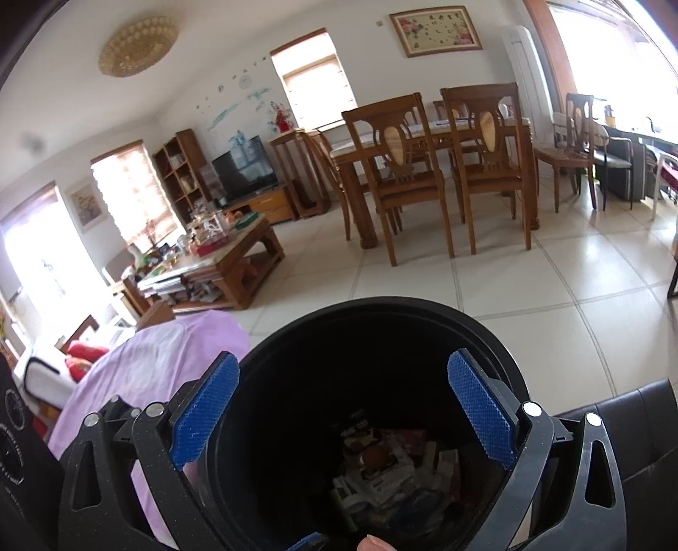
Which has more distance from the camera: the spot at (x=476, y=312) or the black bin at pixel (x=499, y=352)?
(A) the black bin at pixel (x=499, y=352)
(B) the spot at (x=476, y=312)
B
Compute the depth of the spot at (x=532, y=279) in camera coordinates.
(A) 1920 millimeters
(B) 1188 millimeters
B
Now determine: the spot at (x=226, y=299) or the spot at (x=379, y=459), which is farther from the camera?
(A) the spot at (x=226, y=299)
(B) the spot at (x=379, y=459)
A
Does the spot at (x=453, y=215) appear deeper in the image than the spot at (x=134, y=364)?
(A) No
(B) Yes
B
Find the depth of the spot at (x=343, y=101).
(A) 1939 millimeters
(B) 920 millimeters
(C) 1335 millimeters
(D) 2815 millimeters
D
